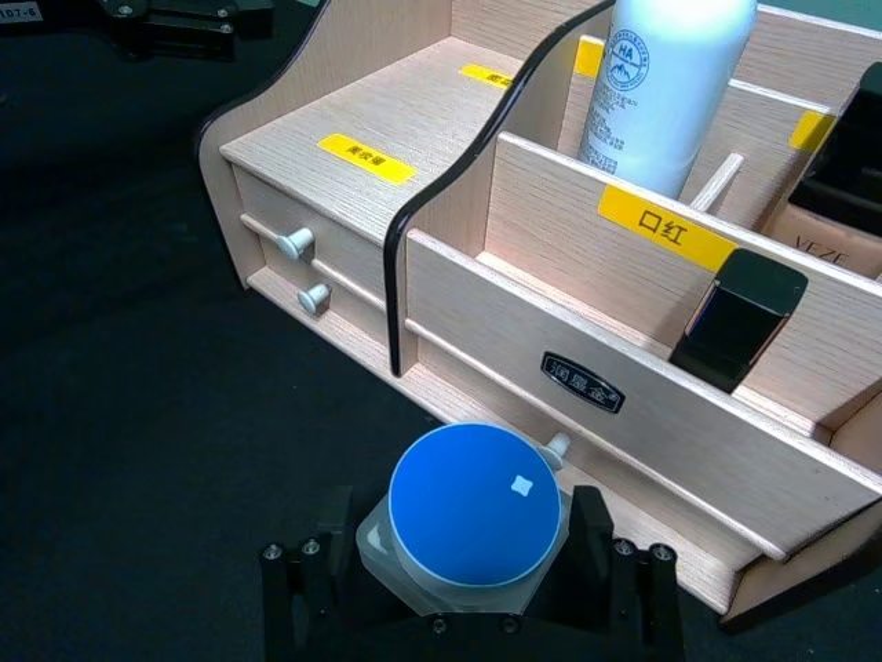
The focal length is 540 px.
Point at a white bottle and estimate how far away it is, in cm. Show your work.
Pixel: (671, 51)
Edges: (604, 55), (719, 101)
Span in pixels = sqrt((719 - 604)^2 + (101 - 55)^2) = 124 px
Actual span: about 4.2 cm
Depth = focal length * actual span / span in pixels = 540 * 4.2 / 124 = 18.3 cm
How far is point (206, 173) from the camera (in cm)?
24.4
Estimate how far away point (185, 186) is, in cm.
36.0
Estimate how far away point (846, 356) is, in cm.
17.7
